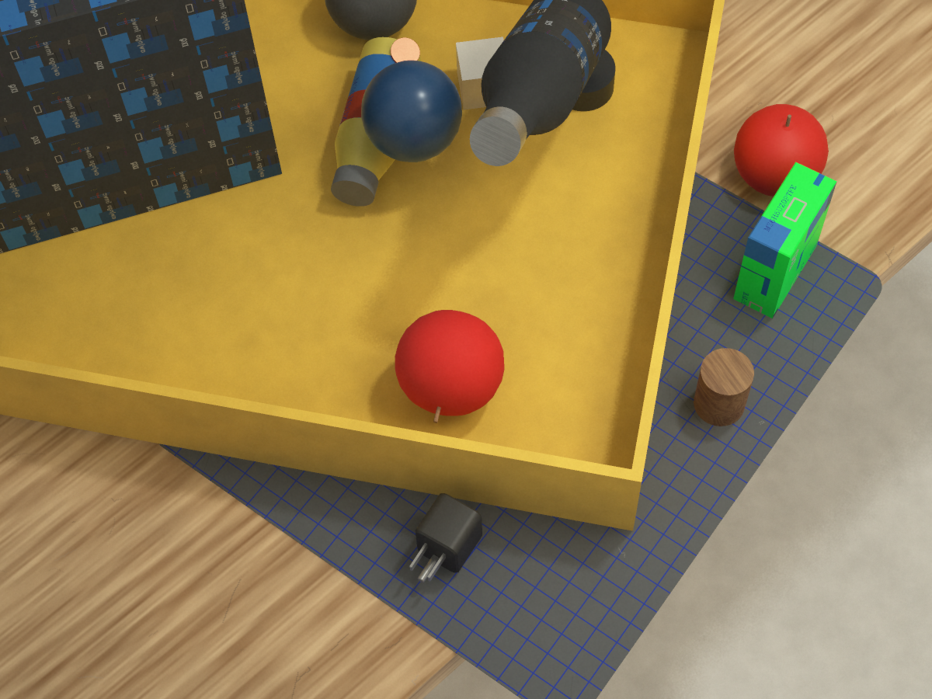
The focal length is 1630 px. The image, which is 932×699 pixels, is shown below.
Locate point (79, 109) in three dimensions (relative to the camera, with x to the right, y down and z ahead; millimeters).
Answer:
(-239, -149, 1007)

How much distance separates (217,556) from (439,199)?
0.29m

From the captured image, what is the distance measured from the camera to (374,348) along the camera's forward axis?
1065 mm

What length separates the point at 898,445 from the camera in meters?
1.68

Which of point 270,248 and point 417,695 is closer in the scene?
point 417,695

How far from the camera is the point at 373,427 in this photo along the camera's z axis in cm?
95.8

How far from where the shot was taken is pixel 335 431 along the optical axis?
965mm

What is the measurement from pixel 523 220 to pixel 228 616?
333 millimetres

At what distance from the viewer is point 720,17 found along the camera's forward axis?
1097mm

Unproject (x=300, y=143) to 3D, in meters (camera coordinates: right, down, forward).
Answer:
(-0.117, -0.145, 1.144)

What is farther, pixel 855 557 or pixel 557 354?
pixel 855 557

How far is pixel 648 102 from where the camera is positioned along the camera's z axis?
1154mm

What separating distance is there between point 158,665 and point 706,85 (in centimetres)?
50.7

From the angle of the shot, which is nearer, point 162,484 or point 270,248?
point 162,484

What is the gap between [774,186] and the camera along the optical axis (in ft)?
3.56

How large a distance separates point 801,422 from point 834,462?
55 millimetres

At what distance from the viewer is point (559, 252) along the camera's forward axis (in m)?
1.10
